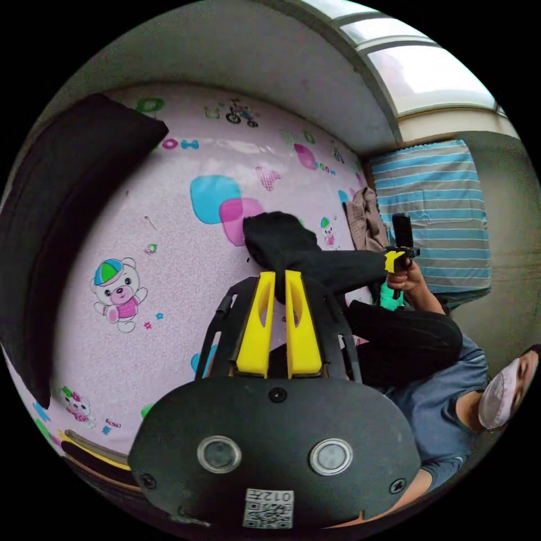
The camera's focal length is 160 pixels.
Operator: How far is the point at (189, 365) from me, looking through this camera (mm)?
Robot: The range from the camera to the point at (189, 365) is 279 mm.
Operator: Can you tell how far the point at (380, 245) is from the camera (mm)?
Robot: From the lens, the point at (380, 245) is about 874 mm away.
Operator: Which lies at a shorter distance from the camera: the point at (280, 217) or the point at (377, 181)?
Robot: Comparing how far the point at (280, 217) and the point at (377, 181) are from the camera, the nearer is the point at (280, 217).
